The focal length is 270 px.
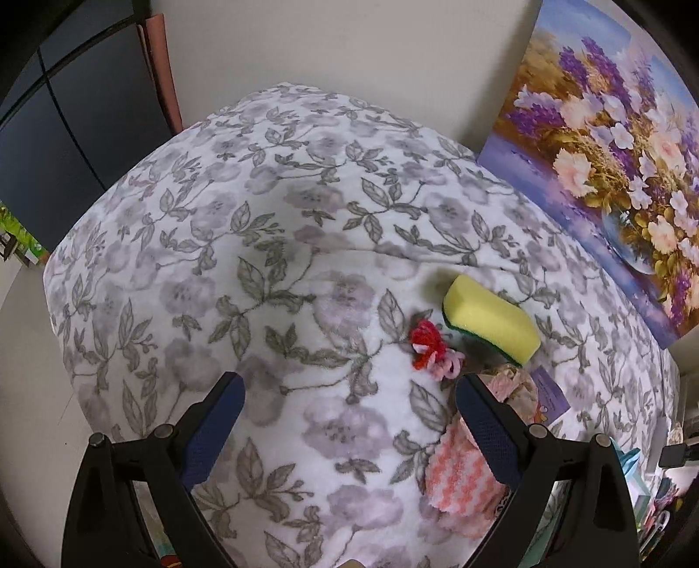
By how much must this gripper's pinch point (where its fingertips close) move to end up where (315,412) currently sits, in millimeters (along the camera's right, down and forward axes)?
(-28, 60, 82)

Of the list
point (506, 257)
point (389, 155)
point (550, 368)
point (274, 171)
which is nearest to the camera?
point (550, 368)

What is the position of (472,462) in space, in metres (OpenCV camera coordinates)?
(0.102, 0.133, 0.174)

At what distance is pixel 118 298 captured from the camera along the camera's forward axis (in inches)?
9.40

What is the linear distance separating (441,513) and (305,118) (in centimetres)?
58.7

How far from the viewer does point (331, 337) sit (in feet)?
0.79

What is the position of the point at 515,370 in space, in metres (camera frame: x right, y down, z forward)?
(0.144, 0.060, 0.193)

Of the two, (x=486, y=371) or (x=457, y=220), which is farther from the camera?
(x=457, y=220)

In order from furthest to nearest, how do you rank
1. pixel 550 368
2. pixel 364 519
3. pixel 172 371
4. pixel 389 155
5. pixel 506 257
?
1. pixel 389 155
2. pixel 506 257
3. pixel 550 368
4. pixel 172 371
5. pixel 364 519

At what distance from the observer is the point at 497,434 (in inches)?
2.84

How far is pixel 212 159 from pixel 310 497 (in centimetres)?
45.7

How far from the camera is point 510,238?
0.31 metres

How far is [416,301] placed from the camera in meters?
0.26

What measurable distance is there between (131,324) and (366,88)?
570 mm

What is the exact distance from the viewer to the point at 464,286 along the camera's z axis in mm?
220

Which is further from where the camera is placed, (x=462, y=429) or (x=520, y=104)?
(x=520, y=104)

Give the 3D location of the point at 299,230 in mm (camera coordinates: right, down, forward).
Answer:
(-55, -78, 288)

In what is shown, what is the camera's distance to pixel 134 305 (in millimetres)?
238

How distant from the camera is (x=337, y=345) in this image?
23.8 centimetres

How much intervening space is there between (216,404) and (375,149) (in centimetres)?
39.0

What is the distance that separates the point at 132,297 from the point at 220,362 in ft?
0.50

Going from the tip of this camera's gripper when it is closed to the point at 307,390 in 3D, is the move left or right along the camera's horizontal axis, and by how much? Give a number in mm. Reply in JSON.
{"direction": "left", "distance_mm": 35}

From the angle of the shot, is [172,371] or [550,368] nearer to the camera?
[172,371]

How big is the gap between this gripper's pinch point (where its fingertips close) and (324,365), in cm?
10.4

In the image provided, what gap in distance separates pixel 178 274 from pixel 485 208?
15.80 inches

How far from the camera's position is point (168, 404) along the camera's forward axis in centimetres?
20.1

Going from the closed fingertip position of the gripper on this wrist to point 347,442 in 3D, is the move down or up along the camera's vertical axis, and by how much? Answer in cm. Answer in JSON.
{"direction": "down", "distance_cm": 8.5}
